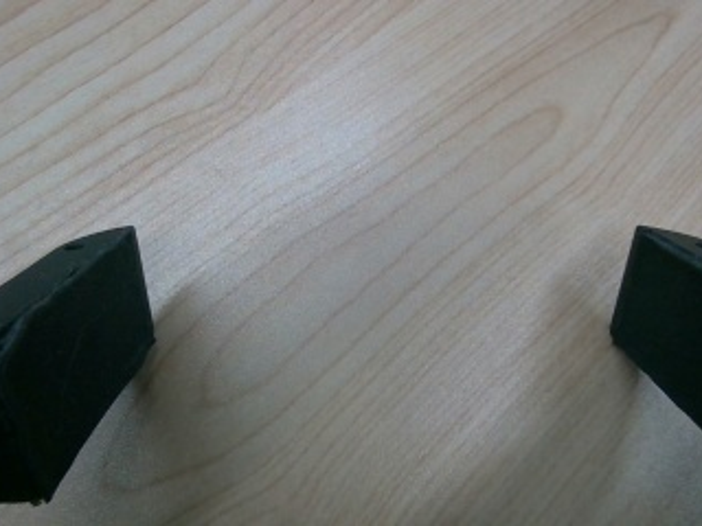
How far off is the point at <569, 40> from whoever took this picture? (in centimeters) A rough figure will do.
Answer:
13 centimeters
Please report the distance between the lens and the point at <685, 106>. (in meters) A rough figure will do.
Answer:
0.12 meters
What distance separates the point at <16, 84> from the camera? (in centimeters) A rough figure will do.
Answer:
12 centimeters
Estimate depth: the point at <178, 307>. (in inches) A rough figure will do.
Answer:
4 inches
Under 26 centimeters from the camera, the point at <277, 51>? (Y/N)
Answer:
Y
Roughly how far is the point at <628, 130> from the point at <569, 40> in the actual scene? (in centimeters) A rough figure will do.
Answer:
3 centimeters
